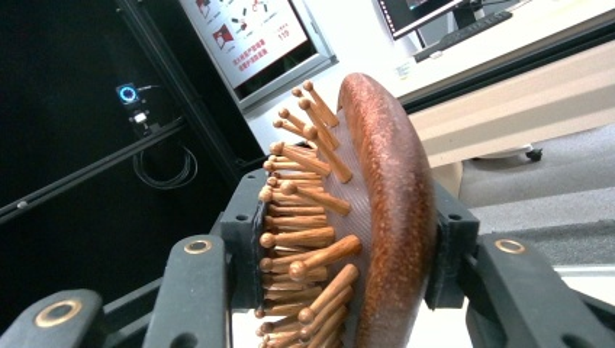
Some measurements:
What distance separates the point at <38, 270> from the camera?
(A) 1.02 meters
(B) 0.47 meters
(A)
In terms of distance from the camera, does the point at <41, 63> exceed the point at <290, 324>?
(A) Yes
(B) No
(A)
Does the point at <374, 260> lie beyond 0.15 meters of the camera?
(A) No
(B) Yes
(A)
Tell me how far into the scene the point at <105, 125> sits, measured from the camera.
(A) 1.24 meters
(B) 2.33 meters
(A)
Compute the depth of the point at <289, 18> in camera coordinates.
(A) 2.46 meters
(B) 8.95 meters
(C) 4.69 meters
(D) 1.29 meters
(D)
Camera distance of the point at <158, 44>?
(A) 1.33 meters
(B) 2.32 meters
(C) 0.76 meters
(D) 4.07 meters
(A)
Estimate the true distance between the point at <38, 270> and the point at <158, 44>.
(A) 0.21 meters
(B) 0.95 meters
(C) 0.45 meters
(B)
I'm wondering how far the point at <374, 260> is from the point at <105, 125>.
(A) 1.45 meters
(B) 0.69 meters
(C) 6.46 meters
(D) 3.06 meters
(A)
